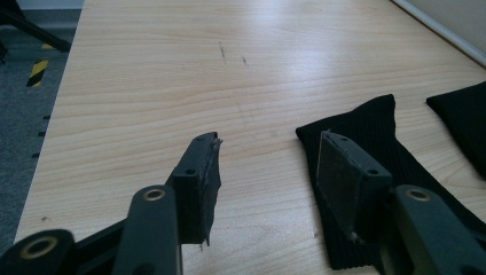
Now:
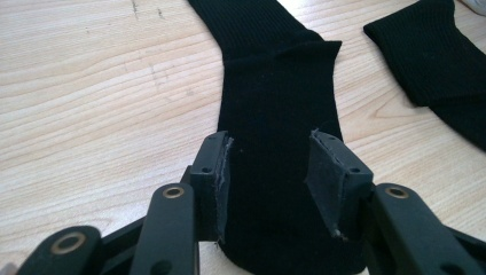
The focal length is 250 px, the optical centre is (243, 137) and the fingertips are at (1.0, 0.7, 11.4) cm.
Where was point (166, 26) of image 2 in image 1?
[251, 73]
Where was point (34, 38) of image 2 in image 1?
[140, 67]
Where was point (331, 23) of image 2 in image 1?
[395, 91]
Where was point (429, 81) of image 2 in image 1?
out of view
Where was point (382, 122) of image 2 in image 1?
[454, 189]
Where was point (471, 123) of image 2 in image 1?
out of view
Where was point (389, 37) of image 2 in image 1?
[453, 109]
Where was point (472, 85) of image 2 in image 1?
out of view
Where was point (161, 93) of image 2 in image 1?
[248, 131]
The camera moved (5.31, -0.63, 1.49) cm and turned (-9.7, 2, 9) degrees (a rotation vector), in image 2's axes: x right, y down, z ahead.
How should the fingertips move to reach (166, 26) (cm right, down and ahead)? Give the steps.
Same point in image 1: (251, 73)
Lens distortion: small
Corrected for the turn = (251, 73) rotated by (9.7, -2, -9) degrees = (228, 26)
Parallax in x = 228 - 166 = 62 px
Pixels from centre = 228 - 243 = -15 px
Depth = (focal length * move right - pixels from centre * move ahead) / parallax = (250 * 5.31 - (-15) * 1.49) / 62 = (1327.5 - (-22.35)) / 62 = 1349.85 / 62 = 21.8 cm
Right of the camera = (x - centre x) * depth / focal length = (166 - 243) * 21.8 / 250 = -6.7 cm
Down from the camera = (y - centre y) * depth / focal length = (26 - 137) * 21.8 / 250 = -9.7 cm
Offset = (right, down, depth) - fingertips = (-6.7, -9.7, 21.8) - (1.0, 0.7, 11.4) = (-7.7, -10.4, 10.4) cm
Would closing now pinch that exact spot? no
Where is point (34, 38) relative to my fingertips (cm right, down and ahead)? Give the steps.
Same point in image 1: (140, 67)
Lens distortion: small
Corrected for the turn = (140, 67) rotated by (9.7, -2, -9) degrees = (109, 37)
Parallax in x = 109 - 34 = 75 px
Pixels from centre = 109 - 243 = -134 px
Depth = (focal length * move right - pixels from centre * move ahead) / parallax = (250 * 5.31 - (-134) * 1.49) / 75 = (1327.5 - (-199.66)) / 75 = 1527.16 / 75 = 20.4 cm
Right of the camera ~ -17.2 cm
Down from the camera ~ -8.2 cm
Offset = (right, down, depth) - fingertips = (-17.2, -8.2, 20.4) - (1.0, 0.7, 11.4) = (-18.2, -8.9, 9.0) cm
Would closing now pinch that exact spot? no
